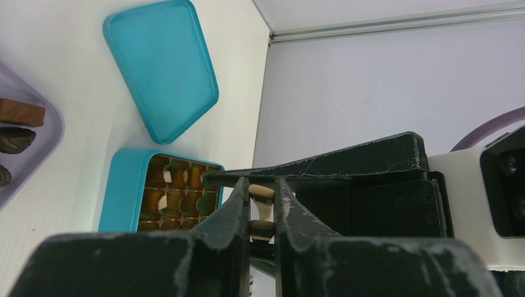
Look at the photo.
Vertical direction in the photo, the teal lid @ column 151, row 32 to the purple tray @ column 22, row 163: down.
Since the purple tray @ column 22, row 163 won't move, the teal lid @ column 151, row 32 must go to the left in the image to meet it.
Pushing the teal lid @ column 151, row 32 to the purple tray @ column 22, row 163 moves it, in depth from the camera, closer
